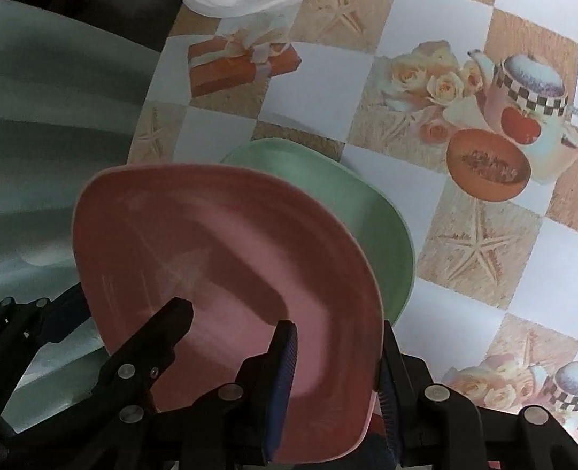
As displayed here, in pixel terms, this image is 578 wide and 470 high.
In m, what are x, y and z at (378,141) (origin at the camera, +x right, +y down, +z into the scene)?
(0.050, -0.053, 0.177)

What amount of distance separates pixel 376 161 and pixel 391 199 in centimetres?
2.3

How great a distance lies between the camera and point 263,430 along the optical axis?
0.213 feet

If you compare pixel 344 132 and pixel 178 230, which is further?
pixel 344 132

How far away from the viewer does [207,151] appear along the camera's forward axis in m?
0.231

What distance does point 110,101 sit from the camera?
0.543m

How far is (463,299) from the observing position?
0.514 ft

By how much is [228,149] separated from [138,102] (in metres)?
0.519

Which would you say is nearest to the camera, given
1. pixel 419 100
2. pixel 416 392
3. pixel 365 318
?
pixel 416 392

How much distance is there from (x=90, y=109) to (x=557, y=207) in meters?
0.685

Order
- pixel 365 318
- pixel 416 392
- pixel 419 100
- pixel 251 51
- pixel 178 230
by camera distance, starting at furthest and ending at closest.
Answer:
1. pixel 251 51
2. pixel 419 100
3. pixel 178 230
4. pixel 365 318
5. pixel 416 392

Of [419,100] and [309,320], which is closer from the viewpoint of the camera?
[309,320]

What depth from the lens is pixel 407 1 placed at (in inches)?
6.50

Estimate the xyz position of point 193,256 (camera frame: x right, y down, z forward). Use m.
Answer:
(-0.042, 0.009, 0.140)

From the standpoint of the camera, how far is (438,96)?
6.34 inches

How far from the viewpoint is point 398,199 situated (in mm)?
173

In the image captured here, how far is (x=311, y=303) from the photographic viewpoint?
0.424 feet

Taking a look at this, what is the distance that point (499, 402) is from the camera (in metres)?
0.144

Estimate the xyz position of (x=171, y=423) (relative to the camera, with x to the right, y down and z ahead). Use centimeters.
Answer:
(-3.1, 4.6, 6.8)

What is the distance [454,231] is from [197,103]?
205mm

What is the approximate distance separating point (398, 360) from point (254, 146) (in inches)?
6.41

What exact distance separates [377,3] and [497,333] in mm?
220

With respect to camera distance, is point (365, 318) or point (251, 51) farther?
point (251, 51)
